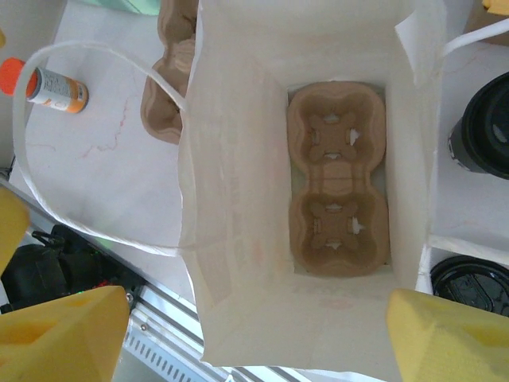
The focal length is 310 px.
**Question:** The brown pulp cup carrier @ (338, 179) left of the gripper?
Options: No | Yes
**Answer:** No

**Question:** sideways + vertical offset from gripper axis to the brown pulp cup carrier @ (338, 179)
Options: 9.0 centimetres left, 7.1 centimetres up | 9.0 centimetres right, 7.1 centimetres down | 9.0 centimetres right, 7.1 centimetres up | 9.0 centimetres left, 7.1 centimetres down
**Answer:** 9.0 centimetres right, 7.1 centimetres down

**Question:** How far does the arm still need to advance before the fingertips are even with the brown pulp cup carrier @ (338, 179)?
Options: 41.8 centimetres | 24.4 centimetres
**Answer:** 24.4 centimetres

